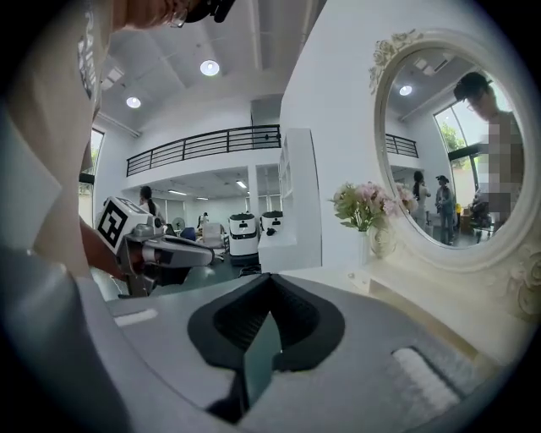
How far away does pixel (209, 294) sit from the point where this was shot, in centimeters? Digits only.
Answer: 6.2
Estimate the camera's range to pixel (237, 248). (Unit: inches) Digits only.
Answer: 98.8
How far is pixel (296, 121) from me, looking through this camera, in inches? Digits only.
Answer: 63.2
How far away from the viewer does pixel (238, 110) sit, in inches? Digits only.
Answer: 134.0
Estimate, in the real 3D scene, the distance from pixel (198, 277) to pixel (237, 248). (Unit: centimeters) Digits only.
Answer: 93.1
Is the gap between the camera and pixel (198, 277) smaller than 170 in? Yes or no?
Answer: Yes.
